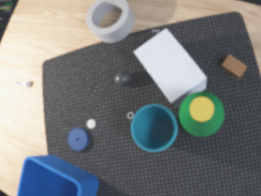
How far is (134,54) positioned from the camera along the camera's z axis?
51.2 cm

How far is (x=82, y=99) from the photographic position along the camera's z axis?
1.742ft

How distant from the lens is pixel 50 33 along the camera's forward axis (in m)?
0.603

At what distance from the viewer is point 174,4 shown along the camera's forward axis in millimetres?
506

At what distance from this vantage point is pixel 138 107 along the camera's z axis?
48.7 centimetres

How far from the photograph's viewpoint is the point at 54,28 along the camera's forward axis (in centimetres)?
60.1

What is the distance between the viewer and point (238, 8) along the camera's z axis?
1.506 feet

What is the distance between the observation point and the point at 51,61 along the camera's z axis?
581 millimetres

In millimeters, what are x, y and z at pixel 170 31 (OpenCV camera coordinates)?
(89, -150, 496)

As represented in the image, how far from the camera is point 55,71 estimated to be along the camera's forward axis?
57.1 cm
